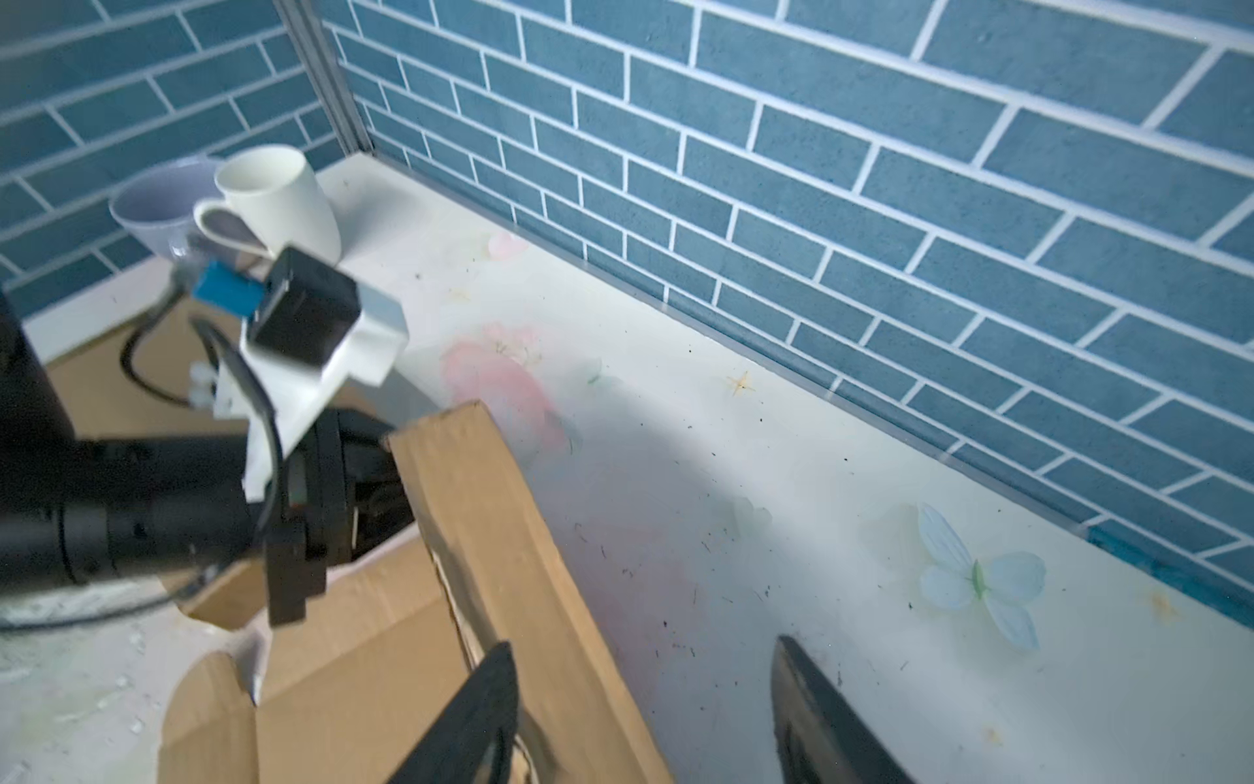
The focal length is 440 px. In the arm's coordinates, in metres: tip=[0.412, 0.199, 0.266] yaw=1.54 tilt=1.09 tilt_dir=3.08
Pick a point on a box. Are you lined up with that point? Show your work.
Box: at (368, 668)
Where the gripper would land if lowered straight down: (621, 701)
Gap right in the picture ≈ -0.168 m
Gap up in the picture ≈ 0.031 m
Picture right, in the arm's axes = (cos(yaw), sin(yaw)) = (cos(1.54), sin(1.54)) = (0.031, 1.000)
Picture up, in the arm's axes = (-sin(yaw), cos(yaw)) = (-1.000, 0.031)
Move = gap right · picture right + gap up · picture up = -0.168 · (0.031, 1.000) + 0.031 · (-1.000, 0.031) = (-0.036, -0.167) m
Goal = tip + move = (0.412, 0.199) + (-0.036, -0.167) = (0.376, 0.032) m
Distance to move = √((-0.036)² + (-0.167)²) = 0.171 m
Lined up (within 0.02 m)? 0.171 ≥ 0.02, so no
